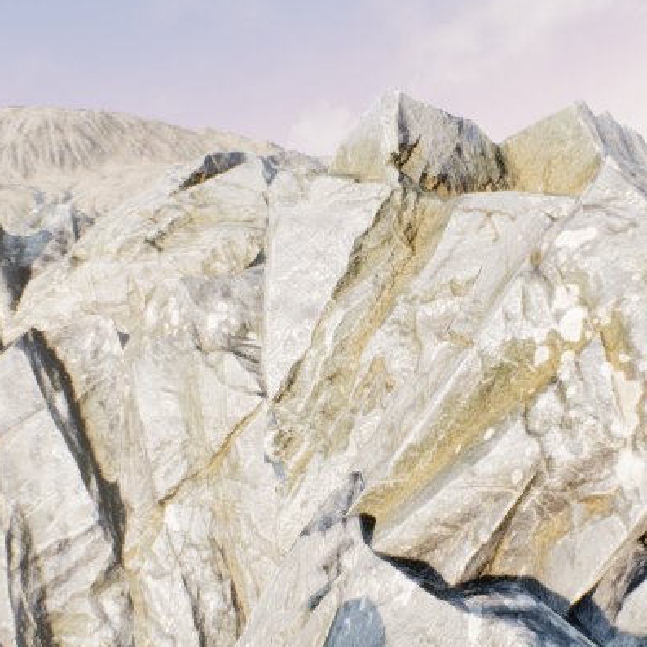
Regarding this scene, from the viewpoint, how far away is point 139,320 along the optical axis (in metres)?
22.6

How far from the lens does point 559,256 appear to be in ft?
28.4

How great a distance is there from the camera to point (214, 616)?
1510 cm

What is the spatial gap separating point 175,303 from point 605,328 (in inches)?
622

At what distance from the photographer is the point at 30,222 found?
28850mm

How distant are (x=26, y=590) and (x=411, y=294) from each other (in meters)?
18.1

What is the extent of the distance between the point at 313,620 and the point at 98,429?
16.1m

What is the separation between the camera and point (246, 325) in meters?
17.9

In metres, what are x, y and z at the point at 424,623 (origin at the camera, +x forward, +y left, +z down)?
(6.39, -1.34, 3.94)

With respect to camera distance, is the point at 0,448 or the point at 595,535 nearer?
the point at 595,535

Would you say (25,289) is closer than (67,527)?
No

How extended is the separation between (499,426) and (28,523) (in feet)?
66.6

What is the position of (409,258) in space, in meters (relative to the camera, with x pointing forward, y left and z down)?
(15.98, -2.73, -1.95)

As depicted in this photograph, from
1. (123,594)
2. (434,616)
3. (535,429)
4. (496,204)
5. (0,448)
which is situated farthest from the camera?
(0,448)

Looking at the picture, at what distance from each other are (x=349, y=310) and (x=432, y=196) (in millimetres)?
4562

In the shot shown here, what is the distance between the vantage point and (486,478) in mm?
7324

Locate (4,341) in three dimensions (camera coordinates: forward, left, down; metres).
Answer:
(25.21, 13.97, 0.96)

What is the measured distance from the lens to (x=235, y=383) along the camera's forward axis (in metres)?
16.4

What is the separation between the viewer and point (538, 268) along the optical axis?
890 cm

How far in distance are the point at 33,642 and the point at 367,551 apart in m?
17.6

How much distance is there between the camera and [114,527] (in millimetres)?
20171

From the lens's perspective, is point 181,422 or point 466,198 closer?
point 466,198

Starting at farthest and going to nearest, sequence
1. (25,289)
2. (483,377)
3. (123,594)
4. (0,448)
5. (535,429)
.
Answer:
(25,289) → (0,448) → (123,594) → (483,377) → (535,429)
